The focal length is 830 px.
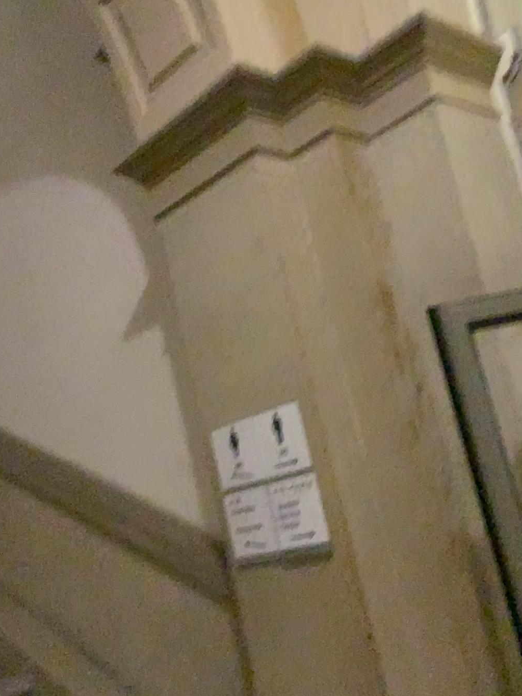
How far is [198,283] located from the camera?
2.79m

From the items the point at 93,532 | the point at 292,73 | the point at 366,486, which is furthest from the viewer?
the point at 93,532

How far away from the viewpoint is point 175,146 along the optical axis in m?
2.82

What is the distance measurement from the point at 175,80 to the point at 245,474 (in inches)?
54.1

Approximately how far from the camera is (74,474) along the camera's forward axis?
12.4 feet

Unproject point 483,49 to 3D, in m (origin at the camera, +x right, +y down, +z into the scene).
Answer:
(0.70, -0.94, 2.61)

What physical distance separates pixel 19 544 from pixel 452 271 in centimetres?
275

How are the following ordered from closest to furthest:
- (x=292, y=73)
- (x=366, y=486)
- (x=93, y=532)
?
(x=366, y=486)
(x=292, y=73)
(x=93, y=532)

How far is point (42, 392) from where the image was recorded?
167 inches

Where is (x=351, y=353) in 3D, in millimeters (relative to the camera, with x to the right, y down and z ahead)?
(269, 17, 2478)

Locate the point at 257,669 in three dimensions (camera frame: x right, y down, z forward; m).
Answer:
(-0.01, 1.06, 2.71)

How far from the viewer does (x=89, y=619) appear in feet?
12.2

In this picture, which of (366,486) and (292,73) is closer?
(366,486)

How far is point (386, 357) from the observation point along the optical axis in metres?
2.45

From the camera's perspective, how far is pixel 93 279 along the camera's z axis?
3.86m

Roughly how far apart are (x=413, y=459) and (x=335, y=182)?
869 mm

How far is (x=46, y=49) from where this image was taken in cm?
409

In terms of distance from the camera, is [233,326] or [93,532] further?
[93,532]

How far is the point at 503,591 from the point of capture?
90.0 inches

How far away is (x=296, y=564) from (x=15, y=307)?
2.55 metres

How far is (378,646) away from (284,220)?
127cm

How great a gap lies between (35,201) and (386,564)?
9.05 ft
